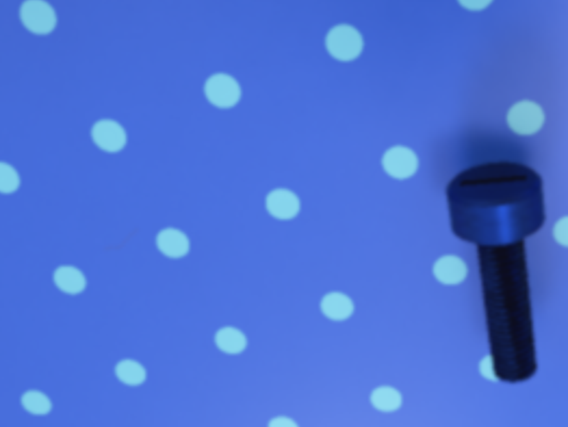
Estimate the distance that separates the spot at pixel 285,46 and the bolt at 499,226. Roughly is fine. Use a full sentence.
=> The segment joining the spot at pixel 285,46 and the bolt at 499,226 has a length of 4 centimeters.
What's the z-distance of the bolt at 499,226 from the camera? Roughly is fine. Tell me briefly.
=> The bolt at 499,226 sits 16 centimeters from the camera.
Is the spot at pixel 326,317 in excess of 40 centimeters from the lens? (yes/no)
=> no
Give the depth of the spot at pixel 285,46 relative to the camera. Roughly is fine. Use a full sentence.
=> The distance from the camera to the spot at pixel 285,46 is 17 centimeters.
